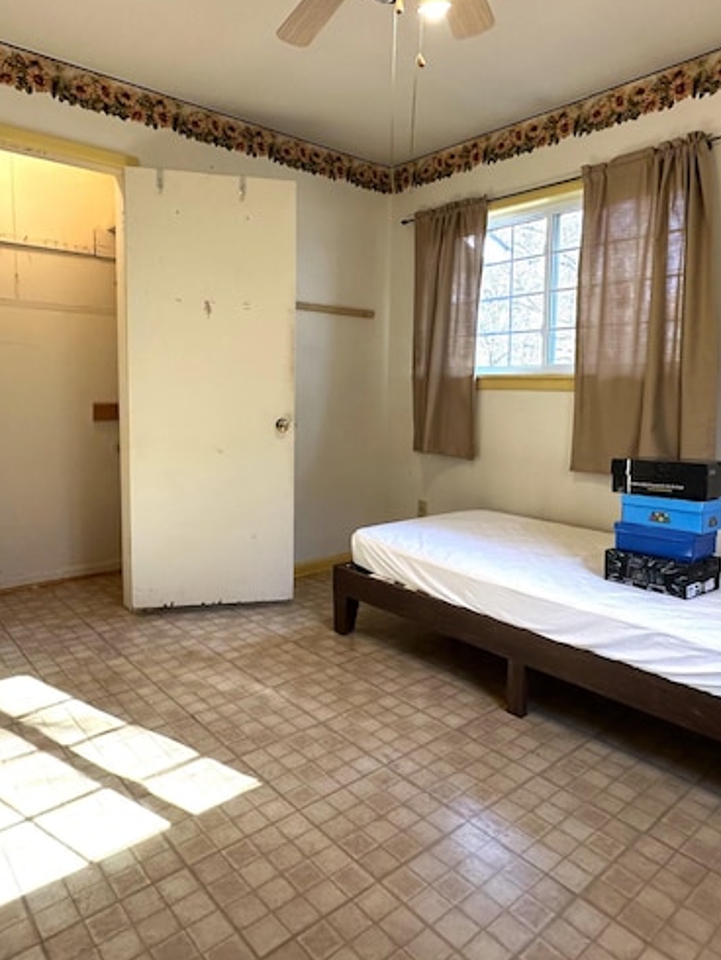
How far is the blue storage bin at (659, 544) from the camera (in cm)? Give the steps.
Opposite edges: (614, 537), (716, 549)
Real span ≈ 34.0 cm
Apparent span = sqrt((716 - 614)^2 + (549 - 537)^2) = 103 px
Focal length ≈ 610 px
Distance = focal length * real span / apparent span = 610 * 34.0 / 103 = 201.4 cm
